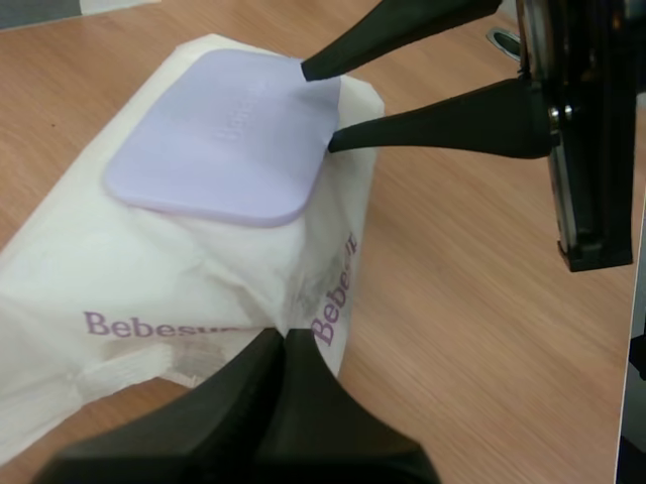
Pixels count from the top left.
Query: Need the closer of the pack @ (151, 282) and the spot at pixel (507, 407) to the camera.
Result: The pack @ (151, 282)
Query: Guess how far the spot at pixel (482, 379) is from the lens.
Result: 22.3 centimetres
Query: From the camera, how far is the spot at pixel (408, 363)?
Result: 21.2 centimetres
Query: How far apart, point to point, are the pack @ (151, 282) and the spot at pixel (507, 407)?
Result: 19.9 centimetres
